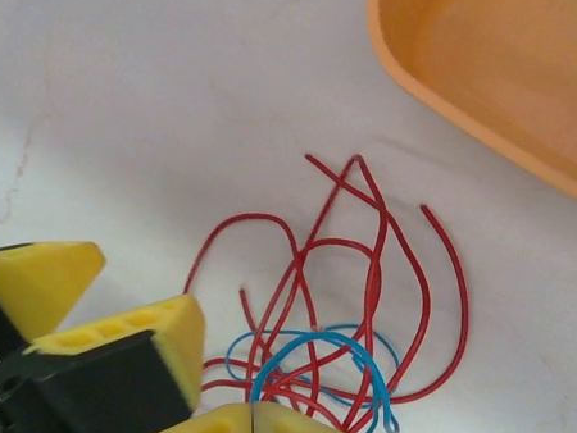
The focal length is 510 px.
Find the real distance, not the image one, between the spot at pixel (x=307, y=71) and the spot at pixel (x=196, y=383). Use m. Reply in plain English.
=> Going straight from the spot at pixel (x=307, y=71) to the spot at pixel (x=196, y=383) covers 0.195 metres.
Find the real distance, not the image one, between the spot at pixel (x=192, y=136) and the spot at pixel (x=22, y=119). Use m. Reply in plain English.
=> Going straight from the spot at pixel (x=192, y=136) to the spot at pixel (x=22, y=119) covers 0.165 metres.
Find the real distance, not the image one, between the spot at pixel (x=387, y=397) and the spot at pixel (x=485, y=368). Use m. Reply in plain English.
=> Going straight from the spot at pixel (x=387, y=397) to the spot at pixel (x=485, y=368) covers 0.050 metres.
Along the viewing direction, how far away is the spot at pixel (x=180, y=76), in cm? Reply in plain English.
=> In this image, the depth of the spot at pixel (x=180, y=76) is roughly 33.2 centimetres.
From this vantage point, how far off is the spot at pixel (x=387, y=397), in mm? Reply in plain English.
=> The range from the camera to the spot at pixel (x=387, y=397) is 258 millimetres.
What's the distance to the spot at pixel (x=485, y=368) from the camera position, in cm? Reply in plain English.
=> The camera is separated from the spot at pixel (x=485, y=368) by 24.3 centimetres.
